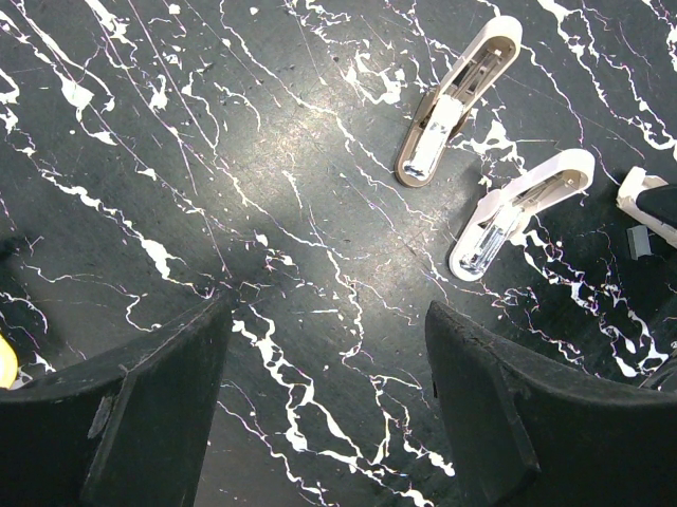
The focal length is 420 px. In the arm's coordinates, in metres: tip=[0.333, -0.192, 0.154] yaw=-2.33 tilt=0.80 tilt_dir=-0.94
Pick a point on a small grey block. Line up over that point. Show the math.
Small grey block: at (638, 235)
Spot straight below the gripper: (292, 265)
Error right in the image ≈ 0.269 m
Error up in the image ≈ 0.021 m
Image right, in the arm's axes = (cos(yaw), sin(yaw)) = (cos(-2.33), sin(-2.33)) = (-0.688, -0.725)
Image up, in the arm's axes = (-sin(yaw), cos(yaw)) = (0.725, -0.688)
Move = error right × image right + error up × image up = 0.269 × (-0.688, -0.725) + 0.021 × (0.725, -0.688) = (-0.170, -0.209) m
New position = tip + move = (0.333, -0.192) + (-0.170, -0.209) = (0.163, -0.401) m
Length of the move = √((-0.170)² + (-0.209)²) = 0.269 m
Already lined up (within 0.02 m)? 0.269 ≥ 0.02, so no
